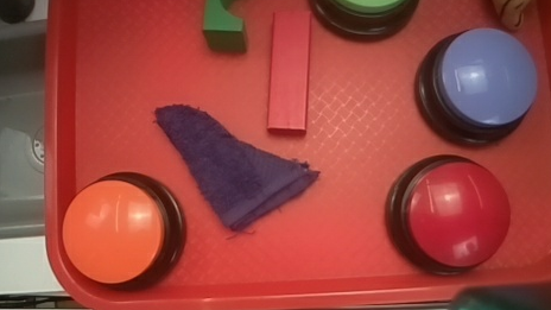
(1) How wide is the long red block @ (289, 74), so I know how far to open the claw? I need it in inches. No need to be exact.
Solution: approx. 1 in
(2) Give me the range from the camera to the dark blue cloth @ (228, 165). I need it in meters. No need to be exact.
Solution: approx. 0.28 m
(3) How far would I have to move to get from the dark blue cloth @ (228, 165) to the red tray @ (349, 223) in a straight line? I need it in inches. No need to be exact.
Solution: approx. 4 in
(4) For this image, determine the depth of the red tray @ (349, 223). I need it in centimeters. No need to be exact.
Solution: approx. 29 cm
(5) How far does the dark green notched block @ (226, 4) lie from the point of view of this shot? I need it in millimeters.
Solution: approx. 292 mm
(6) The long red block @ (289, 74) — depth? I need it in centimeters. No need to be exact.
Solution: approx. 28 cm
